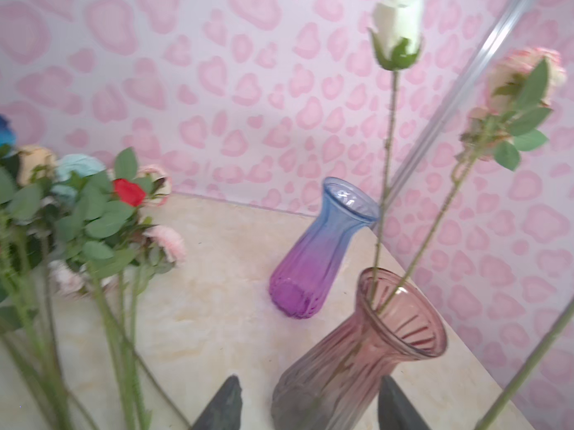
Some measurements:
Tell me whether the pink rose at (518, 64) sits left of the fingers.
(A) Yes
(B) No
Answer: B
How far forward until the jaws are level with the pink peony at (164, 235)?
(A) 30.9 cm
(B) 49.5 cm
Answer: A
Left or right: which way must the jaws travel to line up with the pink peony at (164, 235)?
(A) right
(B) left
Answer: B
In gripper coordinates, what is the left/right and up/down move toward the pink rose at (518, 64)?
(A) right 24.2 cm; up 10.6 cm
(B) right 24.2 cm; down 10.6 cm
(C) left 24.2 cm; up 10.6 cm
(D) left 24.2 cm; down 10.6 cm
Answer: A
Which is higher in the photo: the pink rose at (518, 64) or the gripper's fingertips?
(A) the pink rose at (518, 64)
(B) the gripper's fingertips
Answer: A
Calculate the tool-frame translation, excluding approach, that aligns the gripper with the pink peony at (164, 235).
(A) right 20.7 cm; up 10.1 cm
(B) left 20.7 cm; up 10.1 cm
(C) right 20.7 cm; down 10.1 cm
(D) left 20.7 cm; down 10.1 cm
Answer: D
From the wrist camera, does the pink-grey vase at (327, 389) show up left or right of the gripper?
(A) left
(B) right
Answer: B
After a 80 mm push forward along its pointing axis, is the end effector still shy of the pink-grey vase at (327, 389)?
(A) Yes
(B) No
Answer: A
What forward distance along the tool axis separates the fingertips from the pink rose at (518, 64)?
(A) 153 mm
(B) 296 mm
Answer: B
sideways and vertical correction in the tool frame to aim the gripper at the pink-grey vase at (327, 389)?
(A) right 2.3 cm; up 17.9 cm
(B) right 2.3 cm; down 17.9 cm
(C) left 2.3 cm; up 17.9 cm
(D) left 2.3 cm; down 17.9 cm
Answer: B
